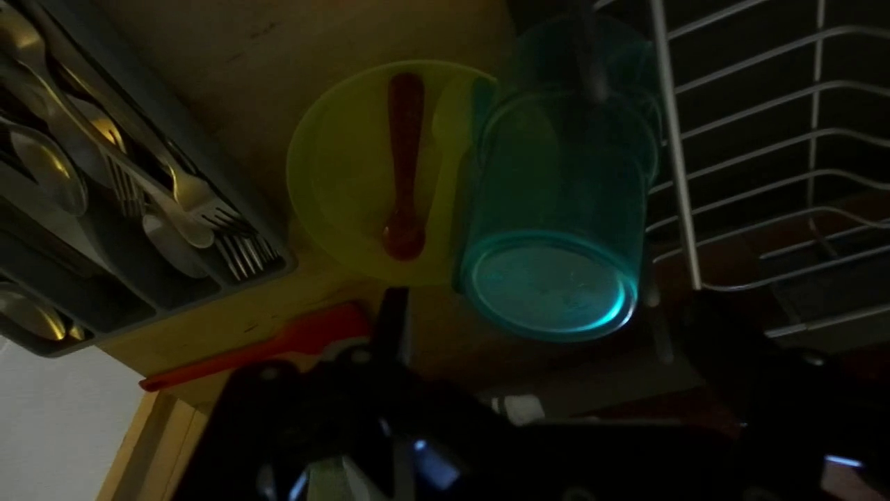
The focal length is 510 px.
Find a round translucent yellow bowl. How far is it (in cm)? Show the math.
Position in the image: (341, 186)
Edges: (290, 145), (455, 181)
Size in the image = √((455 − 290)² + (181 − 145)²) = 169 px
True size ≈ 11.2 cm
Distance = focal length × true size / size in the image = 510 × 11.2 / 169 = 33.8 cm
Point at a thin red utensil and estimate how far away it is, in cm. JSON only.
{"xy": [403, 232], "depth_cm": 38.8}
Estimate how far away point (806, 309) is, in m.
0.306
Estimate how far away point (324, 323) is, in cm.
46.6
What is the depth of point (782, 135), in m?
0.293
